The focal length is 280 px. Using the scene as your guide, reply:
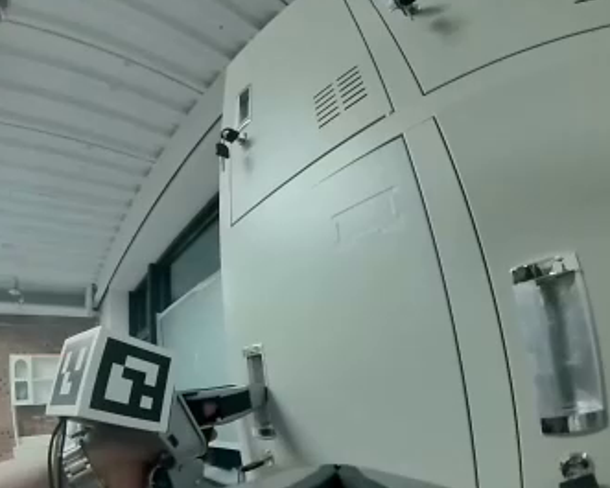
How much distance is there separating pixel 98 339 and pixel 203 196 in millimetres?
2258

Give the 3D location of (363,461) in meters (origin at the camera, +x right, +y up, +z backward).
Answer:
(0.046, -0.177, -0.179)

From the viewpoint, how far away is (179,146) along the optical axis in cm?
196.9

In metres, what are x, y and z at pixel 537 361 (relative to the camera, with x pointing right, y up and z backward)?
(0.141, -0.062, -0.123)

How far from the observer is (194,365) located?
2.052 m

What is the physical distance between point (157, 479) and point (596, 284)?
342 millimetres

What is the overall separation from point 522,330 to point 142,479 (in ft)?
0.991

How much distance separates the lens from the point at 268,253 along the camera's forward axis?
334 mm

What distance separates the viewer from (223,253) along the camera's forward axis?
16.15 inches

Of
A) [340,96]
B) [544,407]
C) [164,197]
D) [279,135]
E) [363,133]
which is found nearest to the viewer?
[544,407]

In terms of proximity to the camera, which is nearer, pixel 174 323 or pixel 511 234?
pixel 511 234

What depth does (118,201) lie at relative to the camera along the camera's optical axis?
2478 millimetres

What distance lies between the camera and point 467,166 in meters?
0.196

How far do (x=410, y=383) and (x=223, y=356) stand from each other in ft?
5.961

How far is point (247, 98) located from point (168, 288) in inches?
113.46

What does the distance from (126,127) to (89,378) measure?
7.314ft

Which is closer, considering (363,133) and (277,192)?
(363,133)

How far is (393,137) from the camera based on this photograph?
0.252 metres

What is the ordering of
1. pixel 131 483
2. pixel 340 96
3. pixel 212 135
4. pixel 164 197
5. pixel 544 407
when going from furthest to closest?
pixel 164 197, pixel 212 135, pixel 340 96, pixel 131 483, pixel 544 407

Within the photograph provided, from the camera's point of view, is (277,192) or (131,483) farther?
(277,192)

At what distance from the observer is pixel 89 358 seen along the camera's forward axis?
0.158 meters

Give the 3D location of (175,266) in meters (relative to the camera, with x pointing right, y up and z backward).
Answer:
(-1.345, -0.180, -2.850)

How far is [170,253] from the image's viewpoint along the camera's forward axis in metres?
2.857
